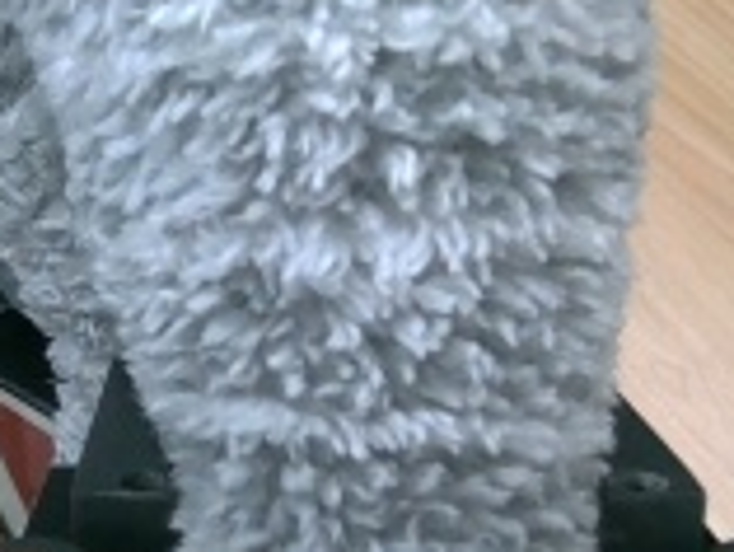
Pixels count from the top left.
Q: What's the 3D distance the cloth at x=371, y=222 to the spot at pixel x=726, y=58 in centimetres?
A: 47.3
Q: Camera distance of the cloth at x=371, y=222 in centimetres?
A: 6.6
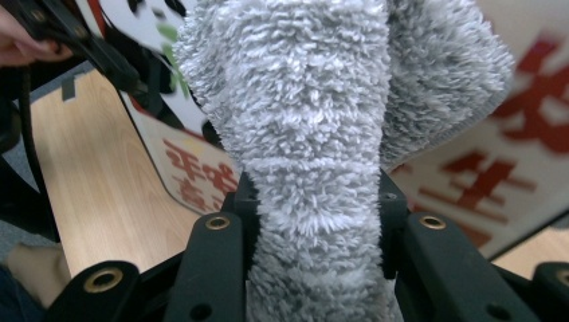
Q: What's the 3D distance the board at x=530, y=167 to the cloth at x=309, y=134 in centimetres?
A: 12.3
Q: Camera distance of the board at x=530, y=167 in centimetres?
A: 13.1
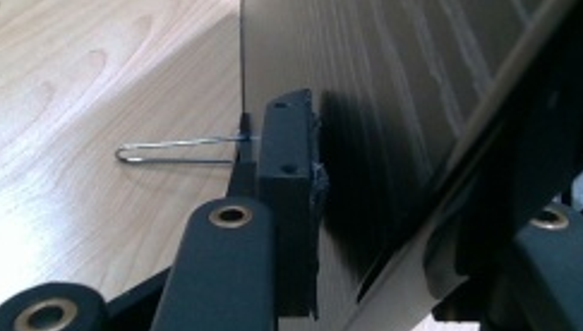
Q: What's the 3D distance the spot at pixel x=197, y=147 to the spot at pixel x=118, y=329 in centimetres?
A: 25.2
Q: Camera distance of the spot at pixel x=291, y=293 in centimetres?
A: 9.1
